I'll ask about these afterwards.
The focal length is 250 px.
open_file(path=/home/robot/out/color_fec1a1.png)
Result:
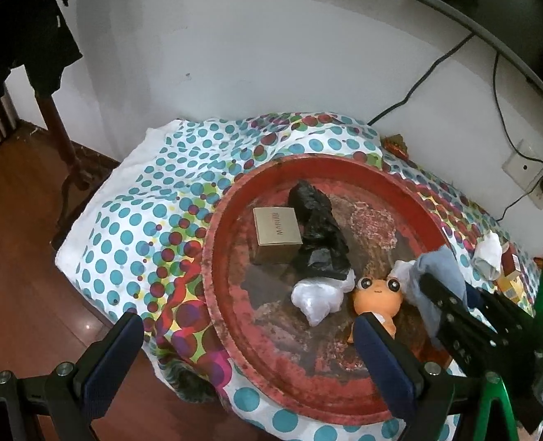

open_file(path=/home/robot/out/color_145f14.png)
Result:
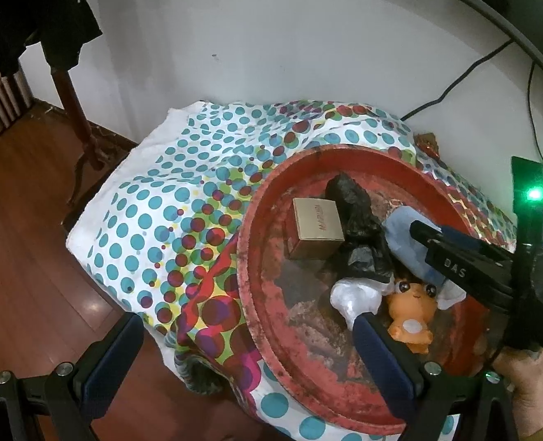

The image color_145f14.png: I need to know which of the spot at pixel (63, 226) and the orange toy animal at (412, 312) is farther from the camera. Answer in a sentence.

Looking at the spot at pixel (63, 226) and the orange toy animal at (412, 312), the one further back is the spot at pixel (63, 226).

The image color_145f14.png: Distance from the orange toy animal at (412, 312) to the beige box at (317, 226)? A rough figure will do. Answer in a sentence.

The distance from the beige box at (317, 226) to the orange toy animal at (412, 312) is 12 cm.

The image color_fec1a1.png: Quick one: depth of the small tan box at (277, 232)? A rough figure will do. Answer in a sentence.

From the lens, the small tan box at (277, 232) is about 25 cm away.

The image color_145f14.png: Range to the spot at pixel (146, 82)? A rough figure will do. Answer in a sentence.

The spot at pixel (146, 82) is at a depth of 67 cm.

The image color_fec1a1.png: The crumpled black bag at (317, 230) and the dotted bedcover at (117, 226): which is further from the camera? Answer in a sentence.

Of the pair the crumpled black bag at (317, 230) and the dotted bedcover at (117, 226), the one farther out is the dotted bedcover.

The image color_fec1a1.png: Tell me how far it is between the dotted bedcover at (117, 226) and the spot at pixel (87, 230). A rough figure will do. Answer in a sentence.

Measured point to point, the dotted bedcover at (117, 226) and the spot at pixel (87, 230) are 9 cm apart.

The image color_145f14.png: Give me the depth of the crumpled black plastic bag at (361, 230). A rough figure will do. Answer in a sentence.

Along the camera's viewing axis, the crumpled black plastic bag at (361, 230) is 23 cm out.

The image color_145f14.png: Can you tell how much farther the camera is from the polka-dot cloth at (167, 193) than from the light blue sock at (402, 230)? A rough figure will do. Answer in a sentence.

The difference in camera distance, the polka-dot cloth at (167, 193) minus the light blue sock at (402, 230), is 13 cm.

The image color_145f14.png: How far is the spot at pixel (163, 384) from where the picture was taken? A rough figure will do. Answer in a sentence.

Measured from the camera, the spot at pixel (163, 384) is 63 cm away.

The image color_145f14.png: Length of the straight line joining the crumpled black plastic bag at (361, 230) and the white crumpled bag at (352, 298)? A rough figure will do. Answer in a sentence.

Between the crumpled black plastic bag at (361, 230) and the white crumpled bag at (352, 298), the distance is 6 cm.

